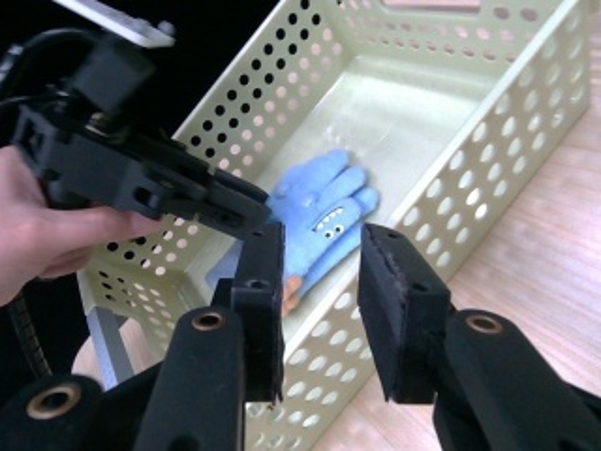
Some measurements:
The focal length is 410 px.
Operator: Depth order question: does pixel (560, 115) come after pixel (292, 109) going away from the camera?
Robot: No
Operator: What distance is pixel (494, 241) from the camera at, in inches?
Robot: Approx. 8.6 in
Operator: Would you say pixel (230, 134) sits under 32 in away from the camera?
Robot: Yes
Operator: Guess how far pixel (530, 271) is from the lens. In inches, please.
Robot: Approx. 8.0 in
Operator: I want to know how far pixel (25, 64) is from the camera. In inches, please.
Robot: Approx. 8.6 in
